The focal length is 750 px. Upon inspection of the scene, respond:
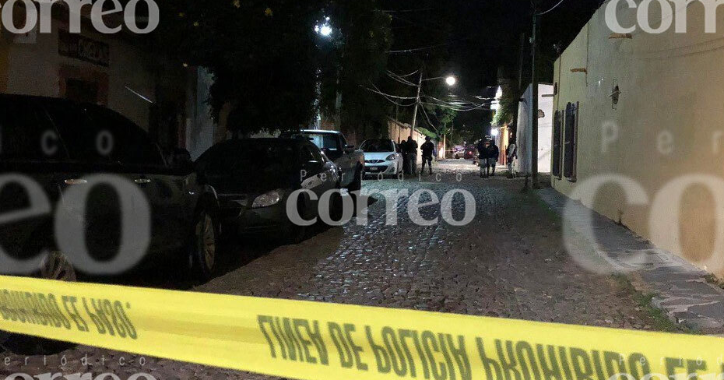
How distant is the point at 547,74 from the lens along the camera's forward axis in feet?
148

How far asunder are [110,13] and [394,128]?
1810 inches

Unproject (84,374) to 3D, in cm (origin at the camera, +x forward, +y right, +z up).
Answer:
(477, -176, -117)

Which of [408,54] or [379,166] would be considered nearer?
[379,166]

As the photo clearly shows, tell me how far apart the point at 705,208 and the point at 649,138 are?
9.82 feet

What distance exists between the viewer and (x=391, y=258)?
947 centimetres

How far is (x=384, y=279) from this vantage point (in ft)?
26.3

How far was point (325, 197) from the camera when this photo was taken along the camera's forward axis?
12.5m

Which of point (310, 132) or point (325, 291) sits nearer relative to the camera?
point (325, 291)

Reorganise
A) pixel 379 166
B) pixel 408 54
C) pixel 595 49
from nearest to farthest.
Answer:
pixel 595 49 → pixel 379 166 → pixel 408 54

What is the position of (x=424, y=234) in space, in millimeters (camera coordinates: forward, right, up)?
(11763, 988, -705)

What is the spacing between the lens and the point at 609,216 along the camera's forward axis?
13.9 meters

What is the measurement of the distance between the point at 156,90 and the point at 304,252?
389 inches

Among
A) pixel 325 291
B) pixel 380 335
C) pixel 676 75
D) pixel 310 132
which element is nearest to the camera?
pixel 380 335

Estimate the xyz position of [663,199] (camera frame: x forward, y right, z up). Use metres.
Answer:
(9.98, 4.06, -0.13)

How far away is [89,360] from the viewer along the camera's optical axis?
505 centimetres

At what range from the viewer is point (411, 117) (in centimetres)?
6132

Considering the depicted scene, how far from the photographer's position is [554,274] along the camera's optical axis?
8542mm

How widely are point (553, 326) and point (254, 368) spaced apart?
4.06 ft

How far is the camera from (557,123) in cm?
2201

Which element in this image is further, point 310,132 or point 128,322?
point 310,132

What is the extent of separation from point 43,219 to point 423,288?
149 inches

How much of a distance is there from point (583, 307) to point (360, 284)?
2.25 meters
